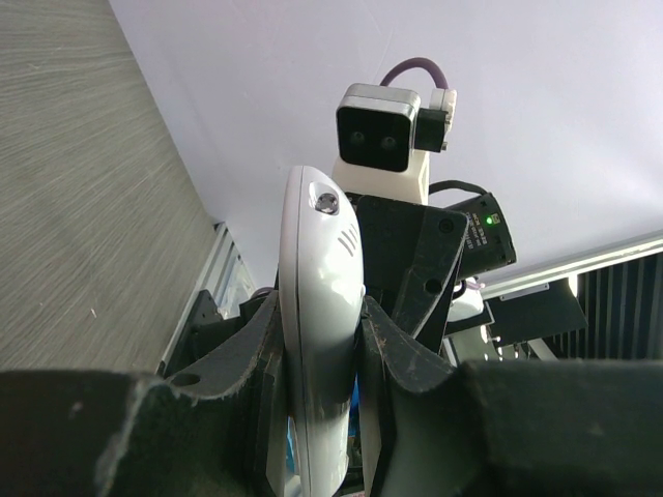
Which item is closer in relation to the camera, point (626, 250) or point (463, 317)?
point (463, 317)

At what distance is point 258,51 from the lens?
0.602 metres

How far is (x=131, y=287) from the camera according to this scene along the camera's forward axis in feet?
1.336

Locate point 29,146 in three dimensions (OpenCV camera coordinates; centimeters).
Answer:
(-24.4, -8.4, 32.3)

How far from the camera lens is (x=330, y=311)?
9.2 centimetres

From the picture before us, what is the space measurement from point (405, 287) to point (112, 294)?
0.981 feet

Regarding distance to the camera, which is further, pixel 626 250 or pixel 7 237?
pixel 626 250

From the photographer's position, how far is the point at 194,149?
2.168 feet

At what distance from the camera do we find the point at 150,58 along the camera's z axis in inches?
23.28

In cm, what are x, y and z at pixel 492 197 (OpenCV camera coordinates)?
(11.2, -3.8, 28.5)

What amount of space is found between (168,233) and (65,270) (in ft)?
0.652

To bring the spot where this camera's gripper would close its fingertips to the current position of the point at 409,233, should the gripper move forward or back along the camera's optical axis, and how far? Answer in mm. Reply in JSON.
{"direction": "forward", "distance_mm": 70}

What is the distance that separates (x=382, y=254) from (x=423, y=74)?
20.32 inches

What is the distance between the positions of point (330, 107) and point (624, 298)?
3023 millimetres

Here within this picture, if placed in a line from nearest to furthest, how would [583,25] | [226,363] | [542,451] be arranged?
[542,451]
[226,363]
[583,25]

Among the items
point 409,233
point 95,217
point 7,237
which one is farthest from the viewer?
point 95,217

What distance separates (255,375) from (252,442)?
0.012 m

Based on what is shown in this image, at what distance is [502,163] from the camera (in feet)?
2.357

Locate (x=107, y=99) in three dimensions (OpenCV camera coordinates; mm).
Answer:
(-259, -173, 462)

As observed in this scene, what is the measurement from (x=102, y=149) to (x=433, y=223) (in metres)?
0.375

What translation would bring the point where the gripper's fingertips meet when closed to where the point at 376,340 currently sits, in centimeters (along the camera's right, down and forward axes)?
(1.4, 0.3, -5.4)

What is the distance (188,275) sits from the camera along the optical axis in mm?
542

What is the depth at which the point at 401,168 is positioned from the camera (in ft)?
0.744

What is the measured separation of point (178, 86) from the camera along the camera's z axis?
614 millimetres

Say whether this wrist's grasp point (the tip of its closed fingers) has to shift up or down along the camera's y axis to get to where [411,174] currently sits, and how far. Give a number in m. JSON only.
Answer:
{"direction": "up", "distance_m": 0.061}

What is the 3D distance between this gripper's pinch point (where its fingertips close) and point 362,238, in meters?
0.083

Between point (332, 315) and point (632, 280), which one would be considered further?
point (632, 280)
